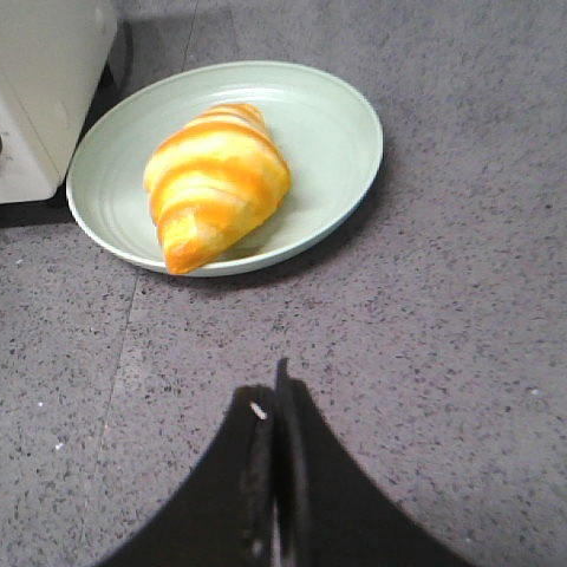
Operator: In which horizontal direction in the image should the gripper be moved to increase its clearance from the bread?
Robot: Right
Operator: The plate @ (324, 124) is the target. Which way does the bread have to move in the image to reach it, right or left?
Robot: Right
